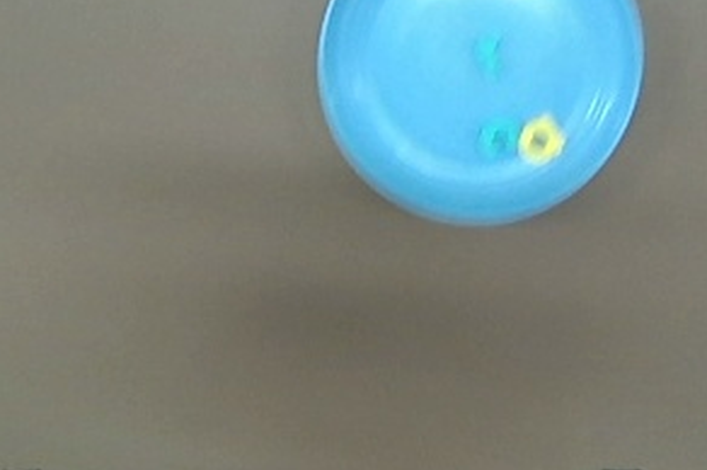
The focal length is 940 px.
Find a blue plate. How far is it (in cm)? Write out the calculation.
Pixel: (483, 52)
Edge pixels: (320, 60), (642, 60)
Apparent span = 642 - 320 = 322 px
Actual span ≈ 19.6 cm
Distance from the camera = focal length · actual span / apparent span = 940 · 19.6 / 322 = 57.2 cm
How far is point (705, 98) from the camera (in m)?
0.594
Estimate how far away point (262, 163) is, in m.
0.618
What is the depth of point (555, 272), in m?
0.619
